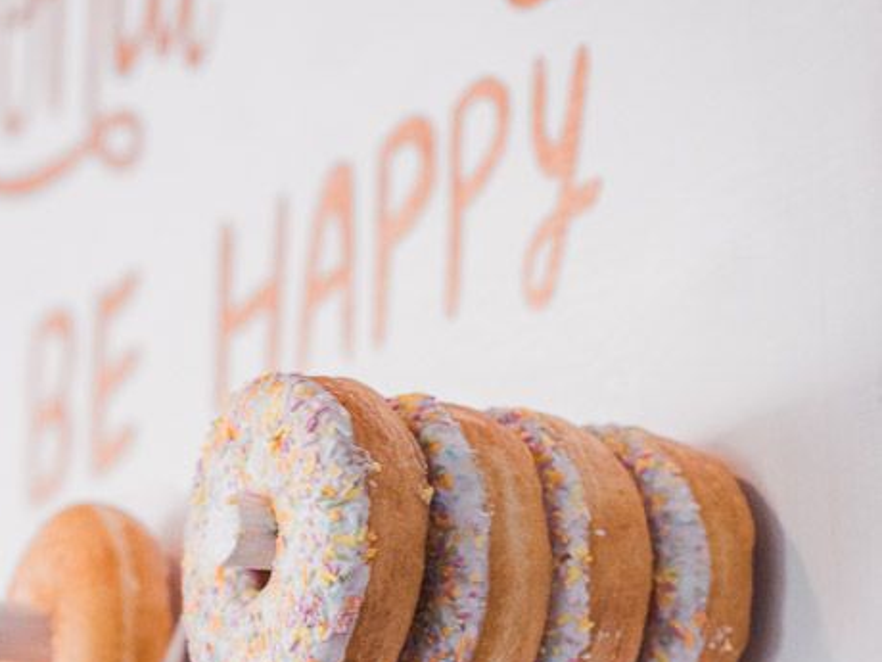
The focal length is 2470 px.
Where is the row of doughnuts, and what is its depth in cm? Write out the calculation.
Pixel: (463, 574)
Opposite edges: (186, 536), (746, 609)
Apparent size = √((746 - 186)² + (609 - 536)²) = 565 px
Physical size ≈ 14.3 cm
Distance from the camera = focal length × physical size / apparent size = 2470 × 14.3 / 565 = 62.5 cm
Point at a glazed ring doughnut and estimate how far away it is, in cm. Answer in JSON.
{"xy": [319, 551], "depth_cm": 59.6}
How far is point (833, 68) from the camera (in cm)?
65.7
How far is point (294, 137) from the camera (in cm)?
87.1
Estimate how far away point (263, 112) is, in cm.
89.2
